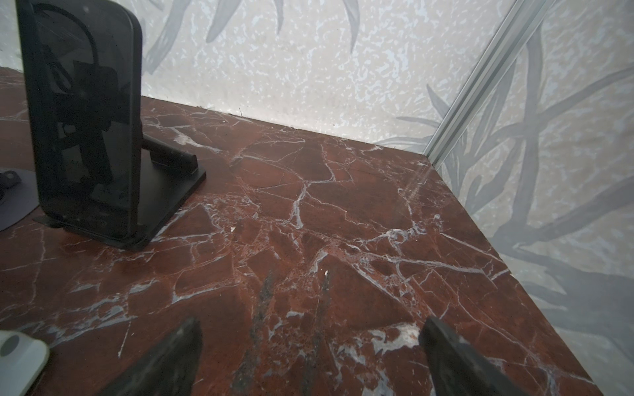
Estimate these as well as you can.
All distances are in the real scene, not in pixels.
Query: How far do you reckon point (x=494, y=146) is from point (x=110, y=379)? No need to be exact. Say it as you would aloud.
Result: fifty-three centimetres
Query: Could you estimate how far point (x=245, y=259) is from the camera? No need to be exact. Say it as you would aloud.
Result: twenty-one centimetres
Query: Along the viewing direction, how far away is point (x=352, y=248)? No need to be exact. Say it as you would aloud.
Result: twenty-five centimetres
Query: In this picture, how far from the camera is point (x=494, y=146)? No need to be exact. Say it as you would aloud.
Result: thirty-eight centimetres
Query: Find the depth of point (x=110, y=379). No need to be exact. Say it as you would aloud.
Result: thirteen centimetres
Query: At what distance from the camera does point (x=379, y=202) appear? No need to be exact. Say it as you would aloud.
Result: thirty-two centimetres
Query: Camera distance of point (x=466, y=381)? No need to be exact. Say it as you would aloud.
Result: seven centimetres
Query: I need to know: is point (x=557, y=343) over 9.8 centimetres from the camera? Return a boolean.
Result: true
